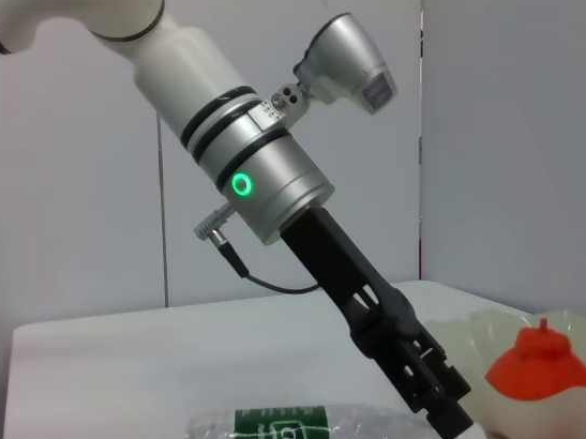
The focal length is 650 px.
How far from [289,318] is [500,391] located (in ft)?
1.270

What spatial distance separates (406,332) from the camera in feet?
1.255

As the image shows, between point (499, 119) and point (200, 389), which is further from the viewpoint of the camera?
point (499, 119)

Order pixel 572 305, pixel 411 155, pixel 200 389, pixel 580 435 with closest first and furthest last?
pixel 580 435 → pixel 200 389 → pixel 572 305 → pixel 411 155

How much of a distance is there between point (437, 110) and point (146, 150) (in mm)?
432

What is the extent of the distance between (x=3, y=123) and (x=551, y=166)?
65.3 cm

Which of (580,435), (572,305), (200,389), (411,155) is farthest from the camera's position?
(411,155)

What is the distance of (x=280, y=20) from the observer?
0.896 meters

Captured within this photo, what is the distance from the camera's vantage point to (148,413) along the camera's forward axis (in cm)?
52.9

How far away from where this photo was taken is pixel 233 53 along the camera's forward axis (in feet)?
2.875

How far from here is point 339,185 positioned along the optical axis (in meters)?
0.970

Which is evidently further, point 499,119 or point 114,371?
point 499,119

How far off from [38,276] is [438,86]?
0.613 meters

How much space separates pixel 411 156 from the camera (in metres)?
1.012

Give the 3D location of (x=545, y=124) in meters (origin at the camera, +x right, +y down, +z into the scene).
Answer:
(0.307, -0.115, 0.782)

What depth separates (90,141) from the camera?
82.1 centimetres

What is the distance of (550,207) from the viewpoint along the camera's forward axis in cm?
78.9

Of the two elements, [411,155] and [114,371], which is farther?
[411,155]

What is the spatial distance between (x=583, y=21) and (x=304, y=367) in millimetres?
489

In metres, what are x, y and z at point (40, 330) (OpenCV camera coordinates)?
(-0.297, 0.131, 0.782)

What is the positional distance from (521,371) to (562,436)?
4.9 cm

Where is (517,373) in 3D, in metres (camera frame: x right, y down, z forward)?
(0.160, 0.109, 0.457)

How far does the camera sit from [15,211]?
0.799 metres
